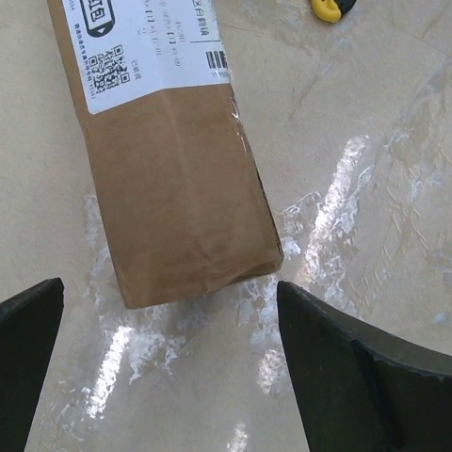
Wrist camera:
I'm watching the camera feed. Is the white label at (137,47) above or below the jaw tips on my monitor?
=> Above
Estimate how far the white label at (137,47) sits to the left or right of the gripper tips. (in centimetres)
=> Left by 1.2 centimetres
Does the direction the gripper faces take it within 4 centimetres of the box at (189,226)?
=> Yes
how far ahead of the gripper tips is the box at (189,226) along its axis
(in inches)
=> 0.7 inches
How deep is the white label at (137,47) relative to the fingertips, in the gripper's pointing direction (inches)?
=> 2.9 inches
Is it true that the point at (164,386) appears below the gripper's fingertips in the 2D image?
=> Yes
